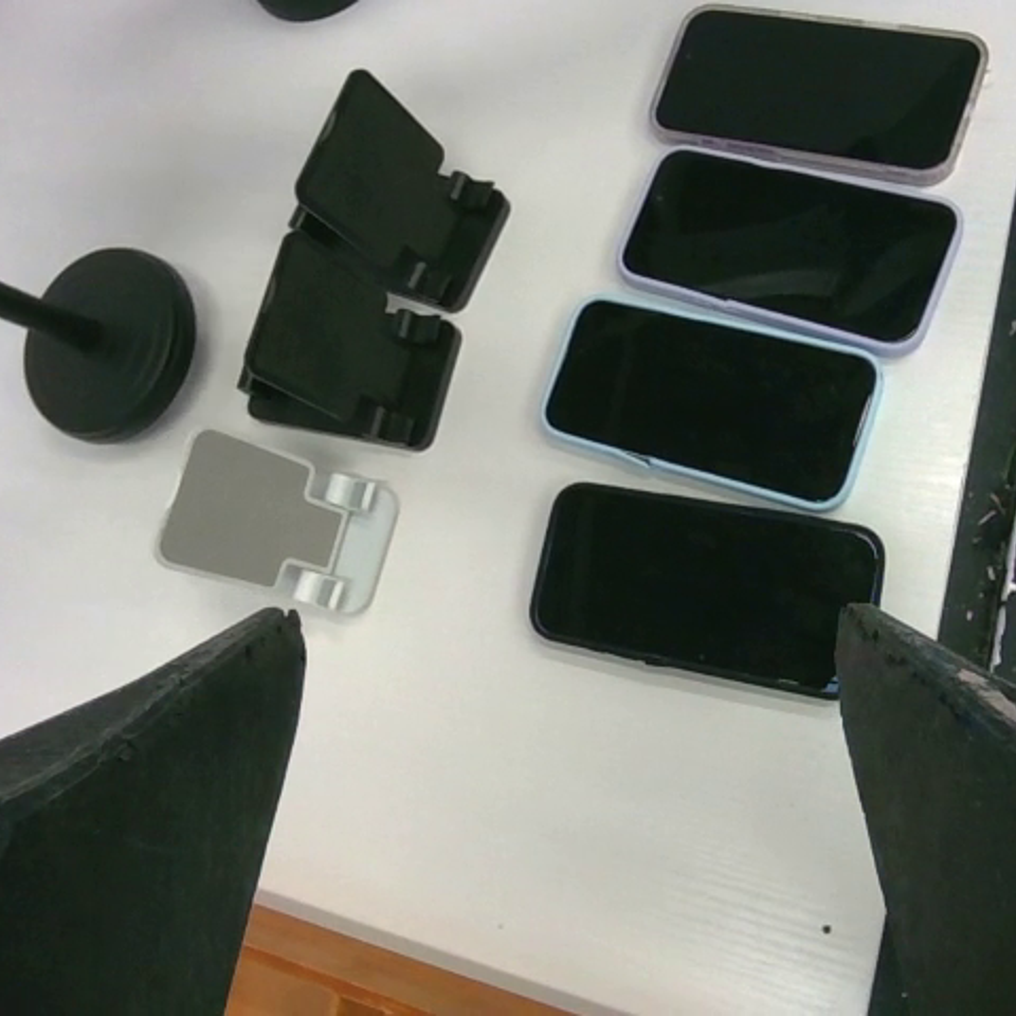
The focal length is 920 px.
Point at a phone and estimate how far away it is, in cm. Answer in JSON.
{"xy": [703, 587], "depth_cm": 40.3}
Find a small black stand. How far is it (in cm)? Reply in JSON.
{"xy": [348, 360], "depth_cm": 43.4}
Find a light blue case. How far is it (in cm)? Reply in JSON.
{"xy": [716, 318], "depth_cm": 42.7}
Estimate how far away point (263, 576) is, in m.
0.42
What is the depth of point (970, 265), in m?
0.41
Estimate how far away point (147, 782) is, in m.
0.09
